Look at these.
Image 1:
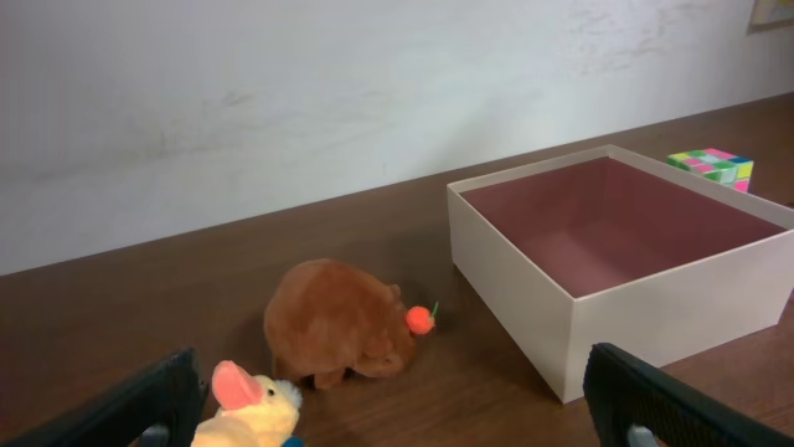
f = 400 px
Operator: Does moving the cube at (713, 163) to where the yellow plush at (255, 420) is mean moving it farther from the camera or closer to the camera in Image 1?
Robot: closer
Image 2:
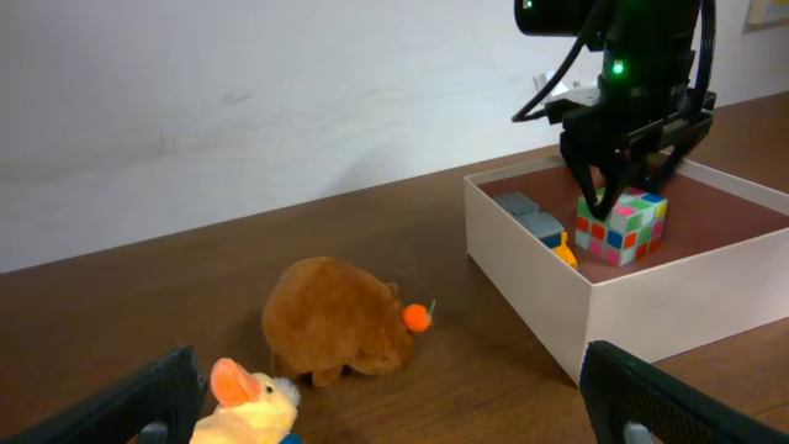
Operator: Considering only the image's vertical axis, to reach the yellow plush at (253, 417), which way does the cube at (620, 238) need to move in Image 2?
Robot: down
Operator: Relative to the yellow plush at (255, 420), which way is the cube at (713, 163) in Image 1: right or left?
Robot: right
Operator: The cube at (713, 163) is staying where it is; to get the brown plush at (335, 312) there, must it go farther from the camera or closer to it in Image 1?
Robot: farther
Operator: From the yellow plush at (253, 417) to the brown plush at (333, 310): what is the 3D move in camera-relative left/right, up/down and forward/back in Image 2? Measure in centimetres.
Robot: right by 4.2 cm, up by 5.6 cm, forward by 4.3 cm
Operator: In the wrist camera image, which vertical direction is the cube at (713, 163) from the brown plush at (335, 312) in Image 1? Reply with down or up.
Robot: up
